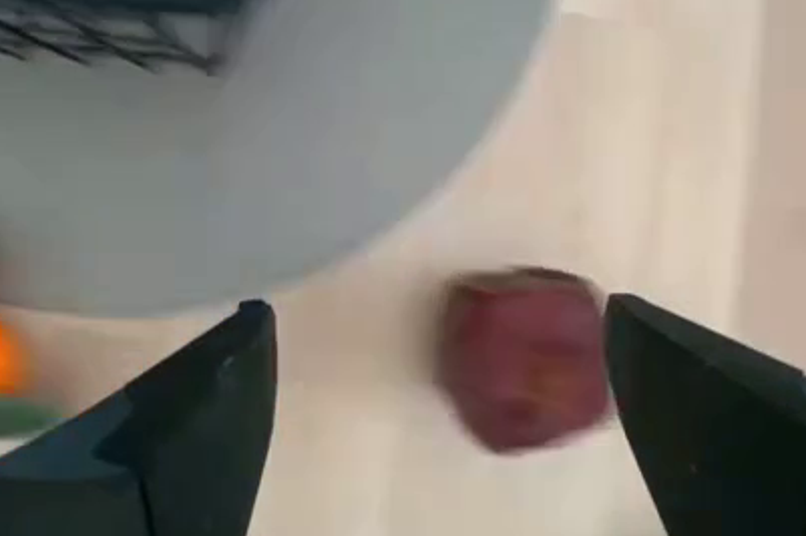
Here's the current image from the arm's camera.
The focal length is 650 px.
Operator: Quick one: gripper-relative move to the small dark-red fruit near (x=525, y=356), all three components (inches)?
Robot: 1.5 to the right; 2.0 down; 3.0 forward
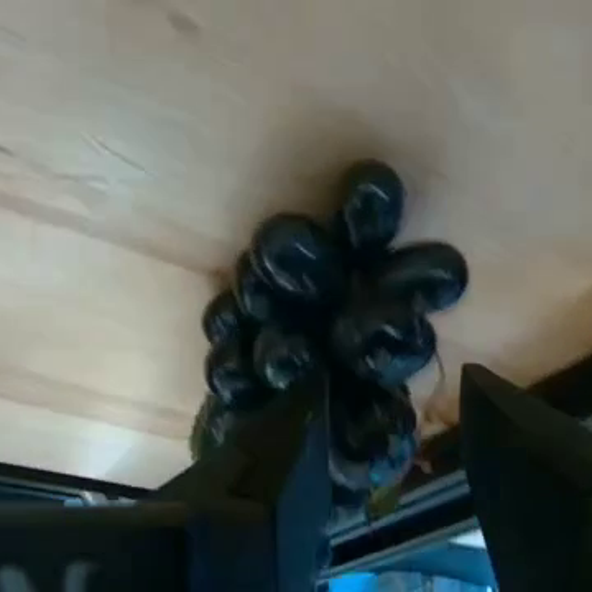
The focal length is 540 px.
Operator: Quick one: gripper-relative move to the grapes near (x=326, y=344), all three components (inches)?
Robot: 0.5 to the left; 0.2 up; 0.4 forward
